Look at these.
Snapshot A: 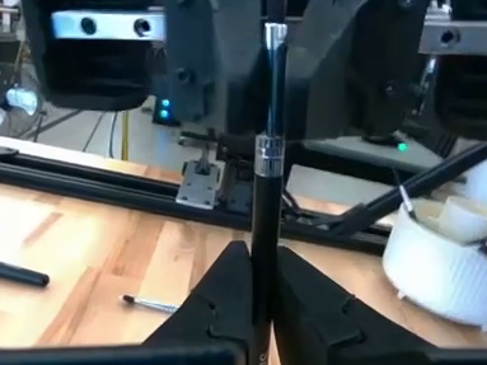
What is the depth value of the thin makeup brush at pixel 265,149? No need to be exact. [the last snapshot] Around 9 cm.
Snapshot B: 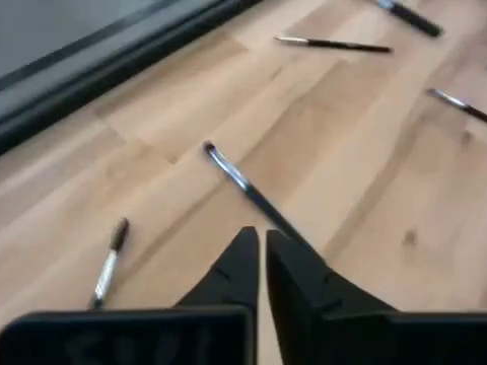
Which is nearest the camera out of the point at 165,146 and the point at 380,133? That would be the point at 165,146.
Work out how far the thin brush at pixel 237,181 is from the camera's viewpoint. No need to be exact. About 26 cm.
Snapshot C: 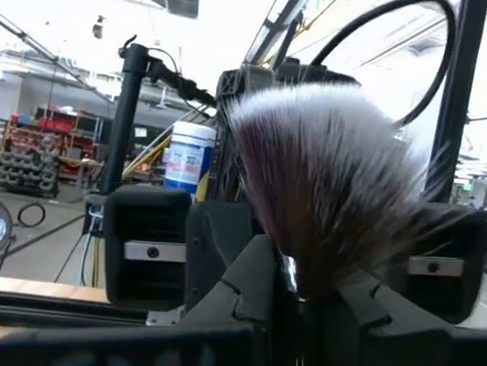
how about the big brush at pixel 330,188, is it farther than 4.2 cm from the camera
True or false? True.
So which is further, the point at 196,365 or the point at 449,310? The point at 449,310, I'd say.
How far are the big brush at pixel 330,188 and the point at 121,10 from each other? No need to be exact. Roughly 521 cm.
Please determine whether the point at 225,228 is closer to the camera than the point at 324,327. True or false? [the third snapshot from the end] False.
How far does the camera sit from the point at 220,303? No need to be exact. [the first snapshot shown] It's about 7 cm away.
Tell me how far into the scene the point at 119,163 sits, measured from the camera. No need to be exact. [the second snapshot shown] Its depth is about 25 cm.
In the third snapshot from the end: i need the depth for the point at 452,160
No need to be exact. Estimated at 52 cm.
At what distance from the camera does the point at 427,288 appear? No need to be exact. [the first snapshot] Approximately 43 cm.
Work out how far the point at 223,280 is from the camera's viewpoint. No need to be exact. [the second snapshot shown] 7 cm.
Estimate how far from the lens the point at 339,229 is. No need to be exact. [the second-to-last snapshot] 25 cm.
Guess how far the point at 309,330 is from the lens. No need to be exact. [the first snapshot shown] Its depth is about 7 cm.
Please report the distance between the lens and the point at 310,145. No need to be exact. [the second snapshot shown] That's 29 cm.
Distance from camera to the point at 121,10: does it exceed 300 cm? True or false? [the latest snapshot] True.
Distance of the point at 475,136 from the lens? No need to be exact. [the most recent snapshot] The point at 475,136 sits about 462 cm away.
